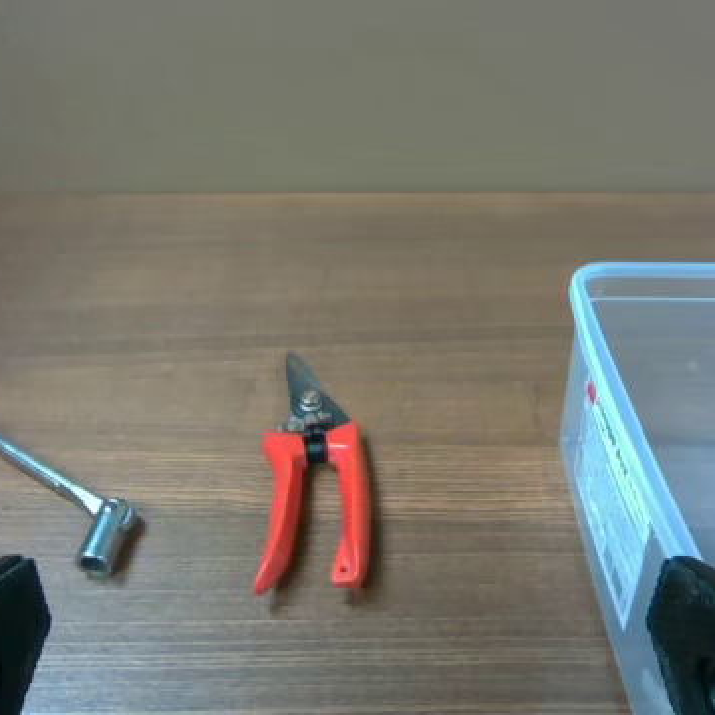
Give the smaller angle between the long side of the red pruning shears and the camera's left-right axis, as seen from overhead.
88 degrees
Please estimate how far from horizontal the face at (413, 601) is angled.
0 degrees
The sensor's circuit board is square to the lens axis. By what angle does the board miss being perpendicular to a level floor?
37 degrees
